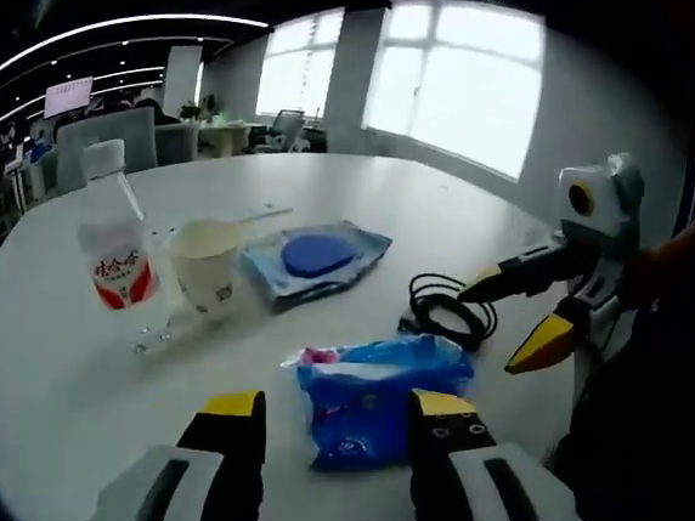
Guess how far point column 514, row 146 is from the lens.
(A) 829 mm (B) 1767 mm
(B)
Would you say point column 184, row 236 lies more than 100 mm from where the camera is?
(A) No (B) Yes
(B)
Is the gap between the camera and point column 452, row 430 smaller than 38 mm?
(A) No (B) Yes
(A)
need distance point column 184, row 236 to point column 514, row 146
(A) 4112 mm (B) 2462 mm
(B)
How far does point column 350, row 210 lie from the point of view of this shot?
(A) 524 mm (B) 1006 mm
(A)
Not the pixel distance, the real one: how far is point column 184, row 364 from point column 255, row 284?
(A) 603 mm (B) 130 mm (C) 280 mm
(B)
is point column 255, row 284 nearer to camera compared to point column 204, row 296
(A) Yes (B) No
(B)
